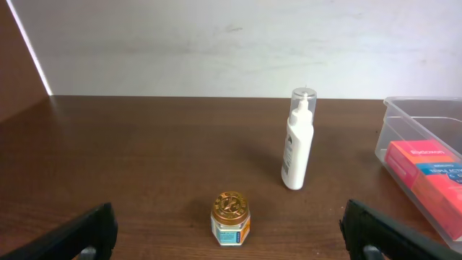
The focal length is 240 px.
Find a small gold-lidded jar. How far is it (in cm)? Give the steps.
Pixel: (231, 218)
Endpoints: (230, 191), (230, 245)
Apparent span = 245 - 191 = 54 px
True span ≈ 6.0 cm
Depth = focal length * true span / apparent span = 240 * 6.0 / 54 = 26.7 cm
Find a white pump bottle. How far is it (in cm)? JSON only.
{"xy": [299, 141], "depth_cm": 29.6}
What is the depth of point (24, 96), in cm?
59.8
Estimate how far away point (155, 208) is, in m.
0.315
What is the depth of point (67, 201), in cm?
32.7
